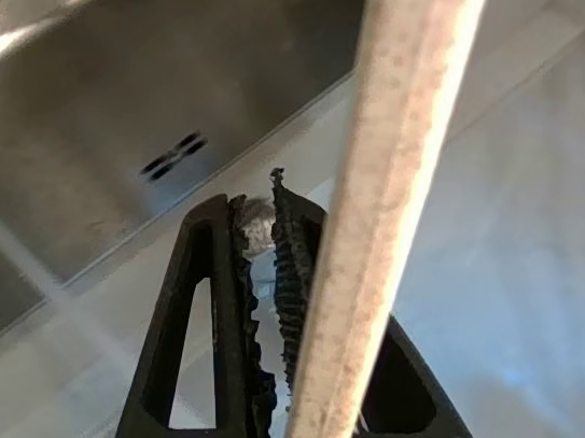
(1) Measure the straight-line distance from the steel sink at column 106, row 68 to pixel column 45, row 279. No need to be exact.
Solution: 18 centimeters
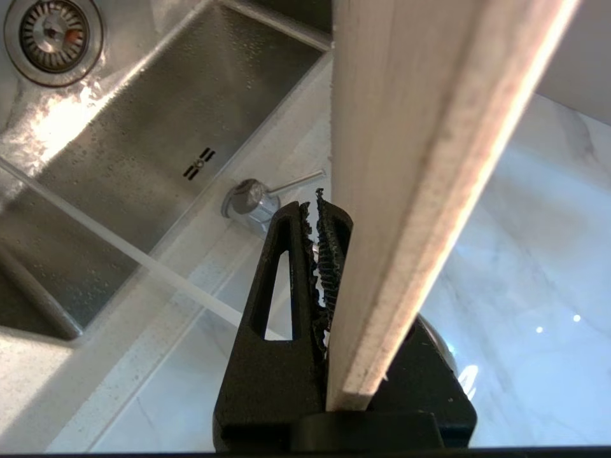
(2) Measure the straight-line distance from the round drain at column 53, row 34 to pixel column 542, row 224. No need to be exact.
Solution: 65 centimeters
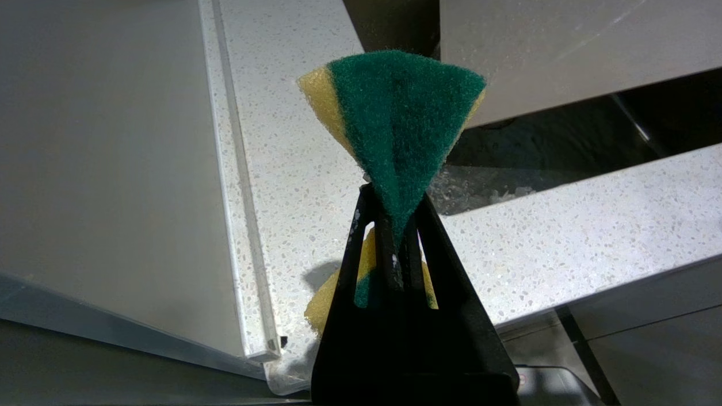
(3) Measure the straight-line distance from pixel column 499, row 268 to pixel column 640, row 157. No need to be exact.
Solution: 50 centimeters
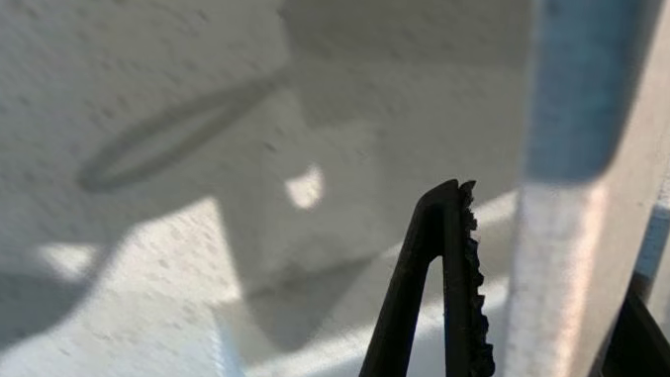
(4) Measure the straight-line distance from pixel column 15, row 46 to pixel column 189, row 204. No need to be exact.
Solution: 8 centimeters
